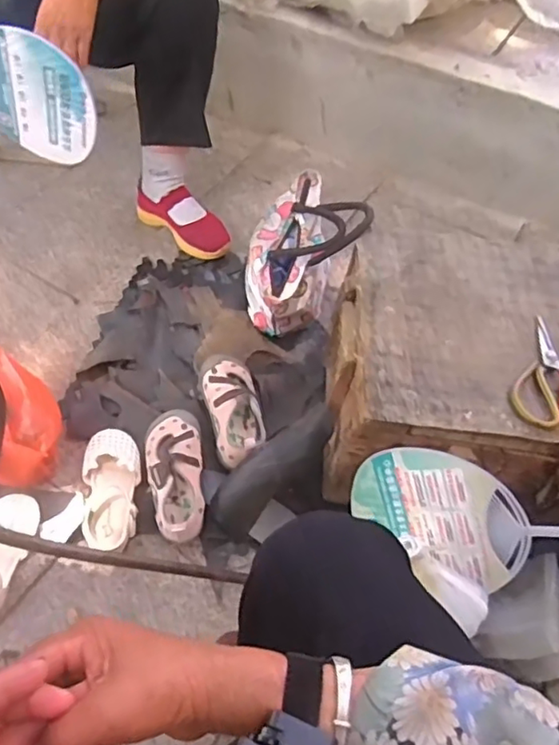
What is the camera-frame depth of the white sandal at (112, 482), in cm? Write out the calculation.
Edges: (112, 428), (112, 551)
Physical size parallel to the image plane: about 17.1 cm
Apparent size = 551 - 428 = 123 px
Focal length: about 590 px
Depth = focal length * physical size / apparent size = 590 * 17.1 / 123 = 82.0 cm
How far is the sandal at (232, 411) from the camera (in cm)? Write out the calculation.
Edges: (213, 355), (242, 462)
Physical size parallel to the image plane: about 15.9 cm
Apparent size = sqrt((242 - 213)^2 + (462 - 355)^2) = 111 px
Depth = focal length * physical size / apparent size = 590 * 15.9 / 111 = 84.5 cm
